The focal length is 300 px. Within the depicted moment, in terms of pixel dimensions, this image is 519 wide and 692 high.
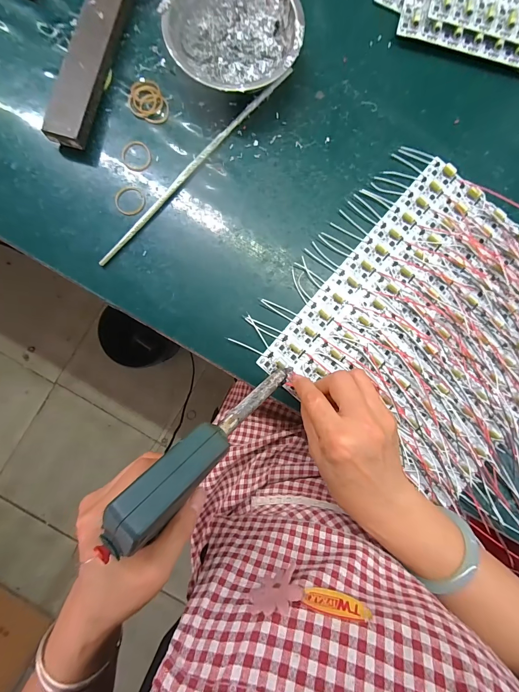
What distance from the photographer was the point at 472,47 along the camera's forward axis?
313 mm

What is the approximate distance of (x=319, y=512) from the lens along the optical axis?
317 mm

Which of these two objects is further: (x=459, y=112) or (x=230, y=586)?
(x=459, y=112)

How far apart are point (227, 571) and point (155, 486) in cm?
10.5

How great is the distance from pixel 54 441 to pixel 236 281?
1.039 m

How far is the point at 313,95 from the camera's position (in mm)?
318

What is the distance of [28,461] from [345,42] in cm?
130.3

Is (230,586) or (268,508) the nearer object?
(230,586)

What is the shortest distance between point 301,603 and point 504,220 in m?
0.393

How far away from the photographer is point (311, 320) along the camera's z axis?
309 millimetres

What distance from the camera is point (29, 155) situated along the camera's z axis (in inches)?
12.15

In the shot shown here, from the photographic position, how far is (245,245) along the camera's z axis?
0.311m

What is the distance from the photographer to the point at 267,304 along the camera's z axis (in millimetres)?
308

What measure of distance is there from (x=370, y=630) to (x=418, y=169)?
0.394 metres

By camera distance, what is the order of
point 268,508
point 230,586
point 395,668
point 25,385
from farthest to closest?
point 25,385, point 268,508, point 230,586, point 395,668

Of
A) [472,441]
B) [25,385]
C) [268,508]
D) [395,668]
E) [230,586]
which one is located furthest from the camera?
[25,385]

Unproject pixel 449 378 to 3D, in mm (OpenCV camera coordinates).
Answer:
(193, 33, 307)

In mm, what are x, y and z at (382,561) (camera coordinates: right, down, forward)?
(98, 171, 240)

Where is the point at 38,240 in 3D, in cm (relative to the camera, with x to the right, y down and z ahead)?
(-22.4, -10.7, 30.7)

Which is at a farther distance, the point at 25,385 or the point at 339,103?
the point at 25,385

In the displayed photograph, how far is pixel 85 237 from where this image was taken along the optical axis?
1.018ft

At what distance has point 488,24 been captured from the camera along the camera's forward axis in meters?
0.303

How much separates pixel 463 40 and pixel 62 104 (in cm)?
40.8
